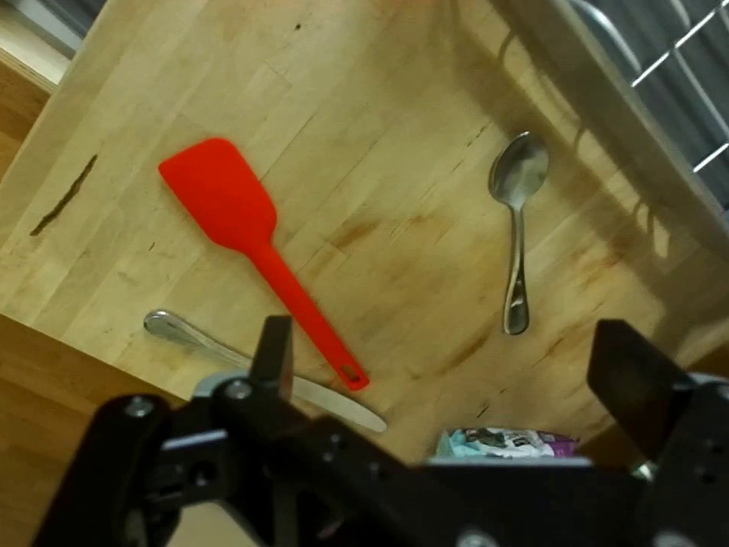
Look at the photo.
Prompt: The red spatula at (x=225, y=191) farther than the dish rack at (x=650, y=130) by? Answer in a sentence.
Response: My estimate is 10.2 cm.

Prompt: Range to the surface at (x=170, y=175)? Tell me briefly.
Response: Roughly 38.0 cm.

Prompt: What's the distance to the packet at (x=505, y=441) from the camera position? Tell me briefly.
Response: Roughly 54.9 cm.

Prompt: The metal spoon at (x=519, y=168) or the surface at (x=358, y=311), which one's closer? Answer in a sentence.
Response: It's the metal spoon at (x=519, y=168).

Prompt: Depth reading at the surface at (x=317, y=126)? Tell me briefly.
Response: Estimated at 38.3 cm.

